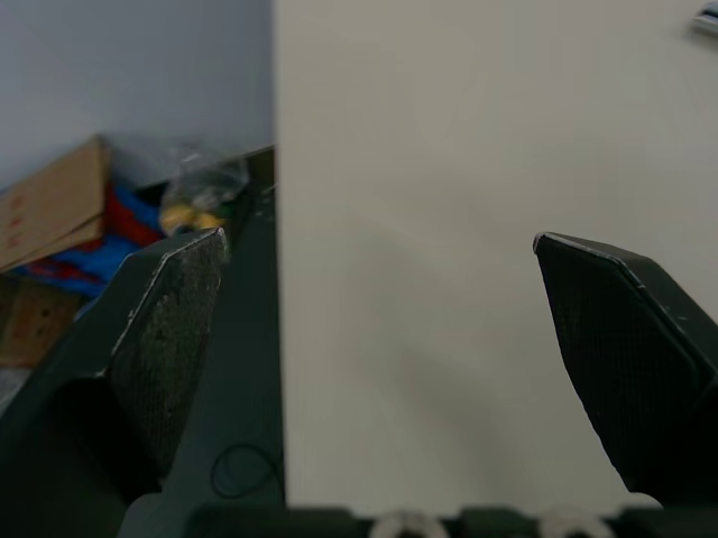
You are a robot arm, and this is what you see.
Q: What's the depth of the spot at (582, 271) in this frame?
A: 8.1 cm
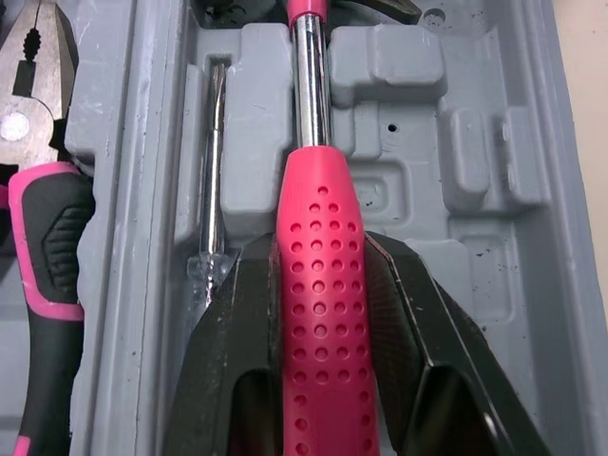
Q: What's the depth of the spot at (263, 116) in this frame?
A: 10.6 cm
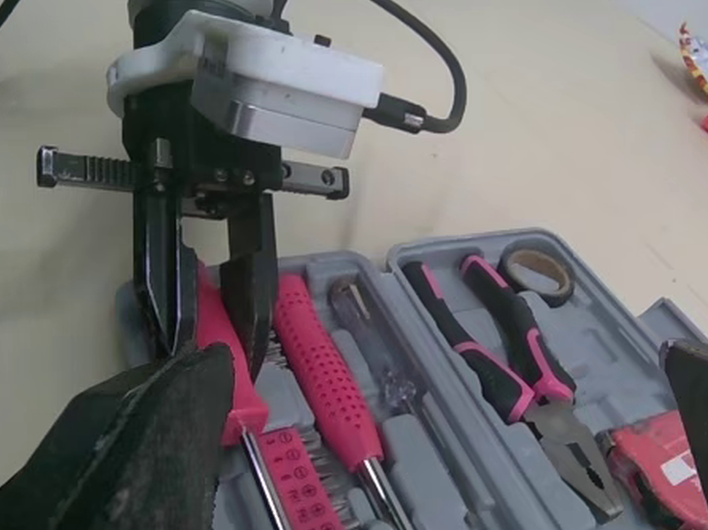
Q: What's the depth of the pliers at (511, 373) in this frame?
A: 27.5 cm
